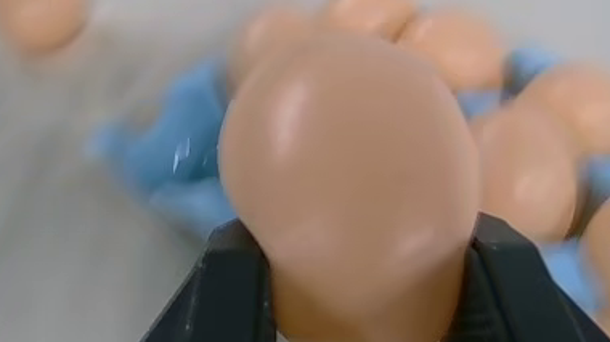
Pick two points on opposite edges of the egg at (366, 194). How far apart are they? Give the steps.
True size ≈ 3.2 cm
Endpoints: (256, 237), (476, 152)
Size in the image = √((476 - 256)² + (237 - 152)²) = 236 px
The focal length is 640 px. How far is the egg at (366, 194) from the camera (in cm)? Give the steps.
Distance = focal length × true size / size in the image = 640 × 3.2 / 236 = 8.7 cm
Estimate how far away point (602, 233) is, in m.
0.171
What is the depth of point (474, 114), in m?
0.201
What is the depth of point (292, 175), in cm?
8.0
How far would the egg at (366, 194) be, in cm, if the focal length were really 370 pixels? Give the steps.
Distance = focal length × true size / size in the image = 370 × 3.2 / 236 = 5.0 cm
